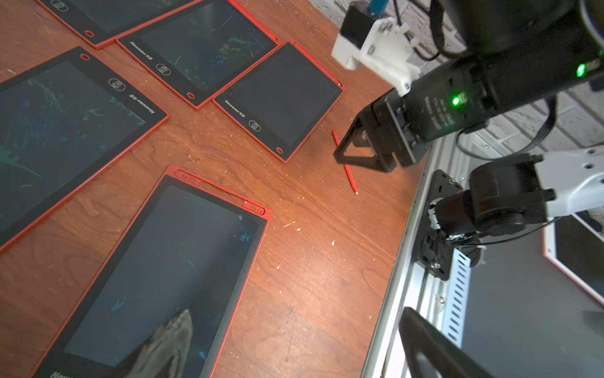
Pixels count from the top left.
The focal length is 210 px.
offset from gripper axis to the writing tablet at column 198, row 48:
left by 15.5 cm / up by 13.0 cm
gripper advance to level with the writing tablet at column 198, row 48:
32.8 cm
